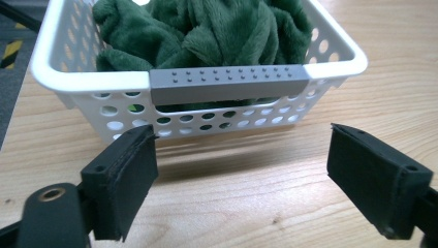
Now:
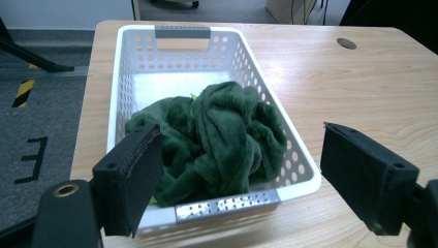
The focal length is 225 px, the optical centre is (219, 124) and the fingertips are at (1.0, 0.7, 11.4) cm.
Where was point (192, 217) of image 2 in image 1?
[177, 85]
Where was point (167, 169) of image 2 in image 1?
[150, 65]
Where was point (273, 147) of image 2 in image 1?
[293, 37]
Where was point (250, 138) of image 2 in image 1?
[264, 5]
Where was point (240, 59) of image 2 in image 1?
out of view
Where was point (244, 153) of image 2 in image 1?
[256, 17]
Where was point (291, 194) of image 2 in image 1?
[326, 73]
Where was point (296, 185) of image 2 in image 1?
[333, 63]
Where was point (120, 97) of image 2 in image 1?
out of view
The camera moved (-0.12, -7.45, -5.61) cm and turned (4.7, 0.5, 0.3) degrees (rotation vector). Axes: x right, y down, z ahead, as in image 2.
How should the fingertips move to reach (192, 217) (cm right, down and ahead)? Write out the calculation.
Same point in image 1: (177, 85)
Lens distortion: small
Corrected for the turn = (177, 85) rotated by (-4.7, -0.5, -0.3) degrees = (175, 104)
Shift in y = 104 - 217 = -113 px
Pixels from centre = 104 - 124 = -20 px
Depth = (focal length * move down - pixels from centre * move ahead) / shift = (225 * (-7.45) - (-20) * (-5.61)) / (-113) = (-1676.25 - 112.2) / (-113) = -1788.45 / (-113) = 15.8 cm
Right of the camera = (x - centre x) * depth / focal length = (192 - 219) * 15.8 / 225 = -1.9 cm
Down from the camera = (y - centre y) * depth / focal length = (217 - 124) * 15.8 / 225 = 6.5 cm
From the fingertips = (right, down, depth) - fingertips = (-1.9, 6.5, 15.8) - (1.0, 0.7, 11.4) = (-2.9, 5.8, 4.4) cm
Between the fingers? no
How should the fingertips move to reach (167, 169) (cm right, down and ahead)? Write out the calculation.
Same point in image 1: (150, 65)
Lens distortion: small
Corrected for the turn = (150, 65) rotated by (-4.7, -0.5, -0.3) degrees = (149, 85)
Shift in y = 85 - 169 = -84 px
Pixels from centre = 85 - 124 = -39 px
Depth = (focal length * move down - pixels from centre * move ahead) / shift = (225 * (-7.45) - (-39) * (-5.61)) / (-84) = (-1676.25 - 218.79) / (-84) = -1895.04 / (-84) = 22.6 cm
Right of the camera = (x - centre x) * depth / focal length = (167 - 219) * 22.6 / 225 = -5.2 cm
Down from the camera = (y - centre y) * depth / focal length = (169 - 124) * 22.6 / 225 = 4.5 cm
From the fingertips = (right, down, depth) - fingertips = (-5.2, 4.5, 22.6) - (1.0, 0.7, 11.4) = (-6.2, 3.8, 11.2) cm
Between the fingers? no
